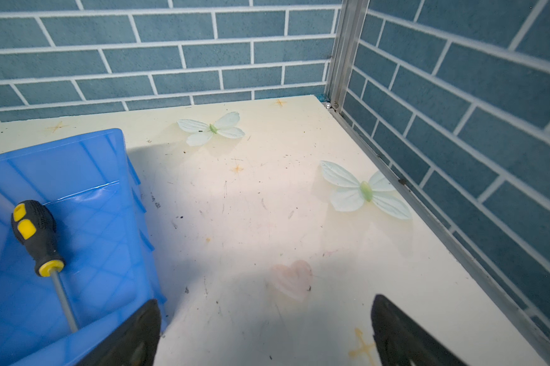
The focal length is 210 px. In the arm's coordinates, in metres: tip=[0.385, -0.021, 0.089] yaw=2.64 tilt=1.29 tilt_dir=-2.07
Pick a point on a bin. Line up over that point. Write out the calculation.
Bin: pixel (92, 171)
Where the gripper would land: (260, 351)
Gap right in the image ≈ -0.181 m
Gap up in the image ≈ 0.143 m
Image right, in the arm's axes = (cos(yaw), sin(yaw)) = (cos(2.64), sin(2.64)) = (-0.877, 0.481)
Image up, in the arm's axes = (-sin(yaw), cos(yaw)) = (-0.481, -0.877)
Move = gap right × image right + gap up × image up = -0.181 × (-0.877, 0.481) + 0.143 × (-0.481, -0.877) = (0.090, -0.212) m
New position = tip + move = (0.385, -0.021) + (0.090, -0.212) = (0.475, -0.233) m
Length of the move = √(0.090² + (-0.212)²) = 0.230 m
Already lined up (within 0.02 m)? 0.230 ≥ 0.02, so no
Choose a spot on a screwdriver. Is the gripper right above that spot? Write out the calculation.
Screwdriver: pixel (39, 237)
Where the gripper would land: (260, 351)
Gap right in the image ≈ -0.187 m
Gap up in the image ≈ 0.069 m
Image right, in the arm's axes = (cos(yaw), sin(yaw)) = (cos(2.64), sin(2.64)) = (-0.877, 0.481)
Image up, in the arm's axes = (-sin(yaw), cos(yaw)) = (-0.481, -0.877)
Move = gap right × image right + gap up × image up = -0.187 × (-0.877, 0.481) + 0.069 × (-0.481, -0.877) = (0.131, -0.150) m
New position = tip + move = (0.385, -0.021) + (0.131, -0.150) = (0.516, -0.171) m
Length of the move = √(0.131² + (-0.150)²) = 0.199 m
Lined up (within 0.02 m)? 0.199 ≥ 0.02, so no
